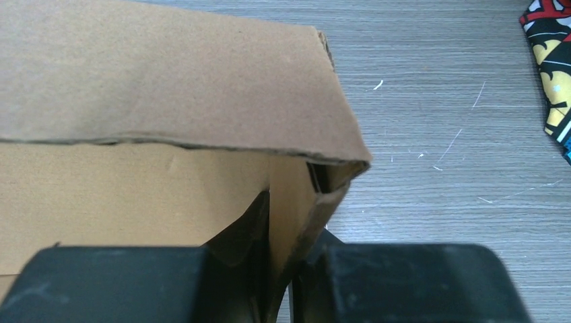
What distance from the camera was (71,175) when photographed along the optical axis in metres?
0.227

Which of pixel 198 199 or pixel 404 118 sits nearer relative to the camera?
pixel 198 199

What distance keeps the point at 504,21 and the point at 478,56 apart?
0.047 meters

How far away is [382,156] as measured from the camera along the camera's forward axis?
0.250 metres

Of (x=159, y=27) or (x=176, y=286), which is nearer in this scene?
(x=176, y=286)

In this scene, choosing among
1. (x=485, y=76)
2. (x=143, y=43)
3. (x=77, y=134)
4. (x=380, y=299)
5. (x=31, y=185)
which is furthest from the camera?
(x=485, y=76)

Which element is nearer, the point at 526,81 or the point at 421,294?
the point at 421,294

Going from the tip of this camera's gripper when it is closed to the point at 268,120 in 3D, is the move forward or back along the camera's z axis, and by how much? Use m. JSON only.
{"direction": "back", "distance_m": 0.088}

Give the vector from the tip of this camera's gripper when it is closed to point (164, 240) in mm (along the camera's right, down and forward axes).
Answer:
(-87, 40, 74)

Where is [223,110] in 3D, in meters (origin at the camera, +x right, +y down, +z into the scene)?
(-0.013, -0.012, 0.063)

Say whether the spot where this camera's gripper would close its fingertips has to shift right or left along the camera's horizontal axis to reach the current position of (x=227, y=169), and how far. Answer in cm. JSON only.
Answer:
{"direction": "left", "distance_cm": 4.0}

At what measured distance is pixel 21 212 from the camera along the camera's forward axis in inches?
8.82

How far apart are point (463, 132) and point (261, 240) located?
0.780ft

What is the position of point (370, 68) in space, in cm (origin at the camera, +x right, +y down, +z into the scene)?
(8.0, -8.7, 26.3)

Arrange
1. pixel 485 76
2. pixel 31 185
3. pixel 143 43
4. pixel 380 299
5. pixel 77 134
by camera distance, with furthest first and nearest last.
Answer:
1. pixel 485 76
2. pixel 31 185
3. pixel 143 43
4. pixel 77 134
5. pixel 380 299

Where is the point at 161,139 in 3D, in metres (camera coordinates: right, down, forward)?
(-0.024, -0.005, 0.057)

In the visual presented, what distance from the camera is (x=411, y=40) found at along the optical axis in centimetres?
26.9

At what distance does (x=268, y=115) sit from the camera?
63 mm

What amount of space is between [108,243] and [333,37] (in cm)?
25.8

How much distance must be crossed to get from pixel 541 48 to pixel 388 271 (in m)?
0.339

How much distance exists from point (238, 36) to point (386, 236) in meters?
0.208

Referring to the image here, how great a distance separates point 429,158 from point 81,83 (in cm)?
25.5

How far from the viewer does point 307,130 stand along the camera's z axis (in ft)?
0.199

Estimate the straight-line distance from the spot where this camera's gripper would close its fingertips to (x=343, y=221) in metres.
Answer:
0.110

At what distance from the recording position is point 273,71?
7.4cm

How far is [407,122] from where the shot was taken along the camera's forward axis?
0.256m

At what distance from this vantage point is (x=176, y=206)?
0.227 meters
